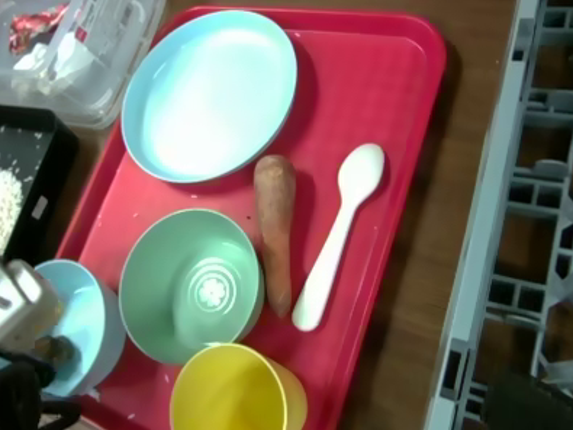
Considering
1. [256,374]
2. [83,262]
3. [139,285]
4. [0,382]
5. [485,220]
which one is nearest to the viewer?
[0,382]

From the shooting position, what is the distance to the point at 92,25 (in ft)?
1.460

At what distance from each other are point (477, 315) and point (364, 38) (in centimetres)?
28.0

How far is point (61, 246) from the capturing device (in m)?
0.447

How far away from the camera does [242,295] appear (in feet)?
1.248

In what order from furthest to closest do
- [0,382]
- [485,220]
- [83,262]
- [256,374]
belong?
[83,262] > [256,374] > [485,220] > [0,382]

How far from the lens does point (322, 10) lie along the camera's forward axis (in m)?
0.437

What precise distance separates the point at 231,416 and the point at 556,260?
0.799ft

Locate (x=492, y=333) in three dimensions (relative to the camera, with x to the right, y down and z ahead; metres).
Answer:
(0.137, 0.079, 0.321)

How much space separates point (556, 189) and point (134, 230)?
349 mm

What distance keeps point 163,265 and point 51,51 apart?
22.0 centimetres

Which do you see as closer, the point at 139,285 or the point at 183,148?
the point at 139,285

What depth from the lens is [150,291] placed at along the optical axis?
39.3 cm

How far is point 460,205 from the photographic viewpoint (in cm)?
35.7

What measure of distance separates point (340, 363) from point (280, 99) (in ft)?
0.757

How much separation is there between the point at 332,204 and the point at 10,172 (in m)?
0.381

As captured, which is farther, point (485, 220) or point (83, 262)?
point (83, 262)

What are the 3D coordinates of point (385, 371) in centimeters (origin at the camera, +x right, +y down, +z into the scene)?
(6.9, 11.0, 33.6)

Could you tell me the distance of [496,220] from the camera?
25.5 centimetres

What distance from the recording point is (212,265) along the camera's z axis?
399mm

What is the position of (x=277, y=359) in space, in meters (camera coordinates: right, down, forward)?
(-0.007, 0.110, 0.360)

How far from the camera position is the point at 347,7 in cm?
44.8

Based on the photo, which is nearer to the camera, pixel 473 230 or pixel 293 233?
pixel 473 230
